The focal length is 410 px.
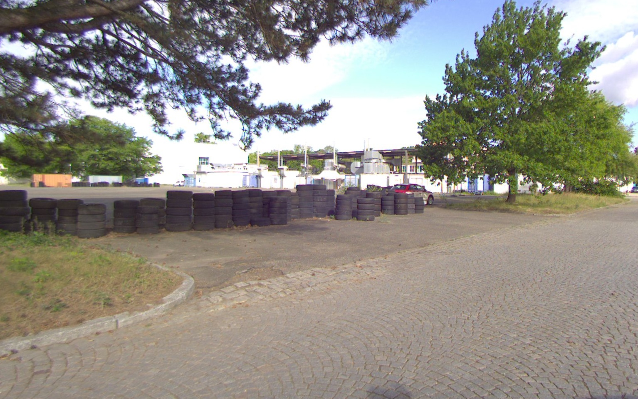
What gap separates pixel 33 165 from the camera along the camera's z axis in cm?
1179

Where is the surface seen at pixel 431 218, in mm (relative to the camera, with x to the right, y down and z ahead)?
(4372, 703, 15729)

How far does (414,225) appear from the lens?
13.1m

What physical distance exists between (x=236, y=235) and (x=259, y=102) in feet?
11.2

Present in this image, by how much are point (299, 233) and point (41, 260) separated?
6.21 meters

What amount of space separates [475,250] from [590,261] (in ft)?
7.23

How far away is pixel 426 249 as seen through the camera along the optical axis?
30.4 ft

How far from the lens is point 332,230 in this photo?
38.9 ft

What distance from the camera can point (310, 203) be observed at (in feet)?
54.0

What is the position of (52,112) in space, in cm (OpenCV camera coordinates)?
(-514, -163, 815)

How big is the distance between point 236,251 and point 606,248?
26.7 ft

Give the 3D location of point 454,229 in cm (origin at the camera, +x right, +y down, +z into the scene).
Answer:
(408, 88, 1219)

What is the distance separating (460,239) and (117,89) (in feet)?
34.7

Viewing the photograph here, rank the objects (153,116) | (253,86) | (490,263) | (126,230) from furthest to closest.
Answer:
(126,230) > (253,86) > (153,116) > (490,263)

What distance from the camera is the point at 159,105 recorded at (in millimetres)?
8482

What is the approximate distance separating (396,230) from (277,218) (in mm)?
4249

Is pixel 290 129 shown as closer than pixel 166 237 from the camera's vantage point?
Yes

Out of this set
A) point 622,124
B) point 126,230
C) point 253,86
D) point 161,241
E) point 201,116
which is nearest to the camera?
point 201,116

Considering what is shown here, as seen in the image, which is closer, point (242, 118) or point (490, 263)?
point (490, 263)

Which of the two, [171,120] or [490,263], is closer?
[490,263]

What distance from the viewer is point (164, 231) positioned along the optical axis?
11.6 meters

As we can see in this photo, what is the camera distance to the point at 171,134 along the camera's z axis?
8189 millimetres

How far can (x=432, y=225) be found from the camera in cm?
1322
